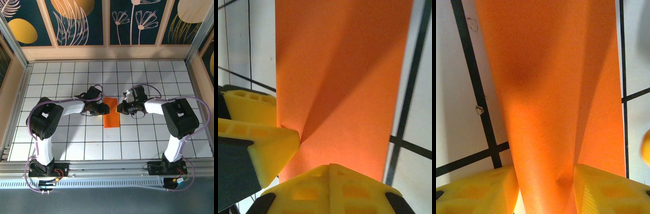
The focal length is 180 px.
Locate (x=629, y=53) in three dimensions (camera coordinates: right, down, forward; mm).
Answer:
(62, -38, 126)

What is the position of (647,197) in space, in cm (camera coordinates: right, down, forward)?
(3.6, 3.1, 6.1)

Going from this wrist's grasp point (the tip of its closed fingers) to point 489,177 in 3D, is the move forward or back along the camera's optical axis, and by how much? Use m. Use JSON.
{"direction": "back", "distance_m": 0.020}

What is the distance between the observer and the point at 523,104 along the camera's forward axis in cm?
8.0

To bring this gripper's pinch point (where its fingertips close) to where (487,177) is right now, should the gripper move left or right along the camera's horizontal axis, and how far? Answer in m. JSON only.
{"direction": "left", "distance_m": 0.023}

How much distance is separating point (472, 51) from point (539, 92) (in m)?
0.034

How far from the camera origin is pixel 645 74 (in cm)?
14.0

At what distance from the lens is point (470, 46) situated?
7.2 centimetres

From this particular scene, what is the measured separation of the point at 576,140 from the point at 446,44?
0.080 metres

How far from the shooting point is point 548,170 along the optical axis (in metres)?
0.092

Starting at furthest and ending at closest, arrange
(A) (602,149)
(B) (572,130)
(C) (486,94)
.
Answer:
(A) (602,149) → (B) (572,130) → (C) (486,94)

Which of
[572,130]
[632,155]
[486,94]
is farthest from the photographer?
[632,155]

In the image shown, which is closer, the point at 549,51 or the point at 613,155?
the point at 549,51

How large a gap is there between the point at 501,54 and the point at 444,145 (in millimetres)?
45

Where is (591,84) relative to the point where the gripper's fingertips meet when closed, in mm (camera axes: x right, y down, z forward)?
(28, -48, 12)

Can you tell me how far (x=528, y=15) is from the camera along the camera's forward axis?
0.075 m

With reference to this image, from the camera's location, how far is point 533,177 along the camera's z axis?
0.294ft

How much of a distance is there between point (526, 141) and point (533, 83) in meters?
0.027

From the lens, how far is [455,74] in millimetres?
71

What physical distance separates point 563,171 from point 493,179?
42 mm

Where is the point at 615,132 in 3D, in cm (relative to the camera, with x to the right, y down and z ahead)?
(5.3, 1.8, 12.7)

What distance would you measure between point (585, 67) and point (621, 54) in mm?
38

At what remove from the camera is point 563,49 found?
0.290ft

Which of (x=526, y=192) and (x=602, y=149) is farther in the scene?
(x=602, y=149)

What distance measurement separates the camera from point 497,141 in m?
0.084

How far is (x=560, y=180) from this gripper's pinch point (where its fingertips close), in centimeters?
1.3
